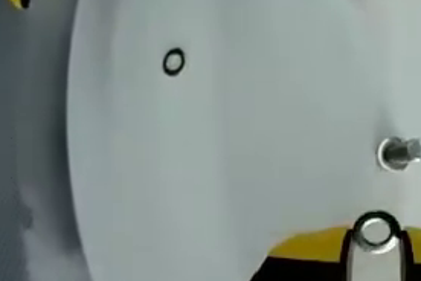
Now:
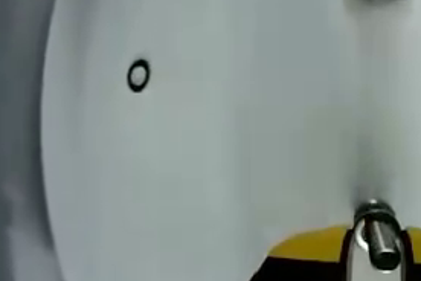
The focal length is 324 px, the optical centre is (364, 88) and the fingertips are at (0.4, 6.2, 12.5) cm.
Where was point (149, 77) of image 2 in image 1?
[184, 63]
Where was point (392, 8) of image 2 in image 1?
out of view
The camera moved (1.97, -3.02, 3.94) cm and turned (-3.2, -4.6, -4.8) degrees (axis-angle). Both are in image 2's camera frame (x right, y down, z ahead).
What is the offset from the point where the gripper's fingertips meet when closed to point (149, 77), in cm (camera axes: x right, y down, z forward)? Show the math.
Match in image 1: (184, 63)
Lens distortion: too large to triangulate
Depth ≈ 15.3 cm
Right of the camera ≈ -12.1 cm
Down from the camera ≈ -0.6 cm
From the fingertips = (right, down, depth) − fingertips = (-12.1, -0.6, 15.3) − (0.4, 6.2, 12.5) = (-12.5, -6.8, 2.8) cm
If I closed now, would that point be between the fingertips? no
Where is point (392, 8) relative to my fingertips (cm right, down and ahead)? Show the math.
Match in image 1: out of view, so can't triangulate
Depth ≈ 16.3 cm
Right of the camera = (x − centre x) × depth ÷ focal length = (392 − 364) × 16.3 ÷ 324 = 1.4 cm
Down from the camera = (y − centre y) × depth ÷ focal length = (8 − 88) × 16.3 ÷ 324 = -4.0 cm
From the fingertips = (right, down, depth) − fingertips = (1.4, -4.0, 16.3) − (0.4, 6.2, 12.5) = (1.0, -10.2, 3.8) cm
If I closed now, would that point be between the fingertips? no
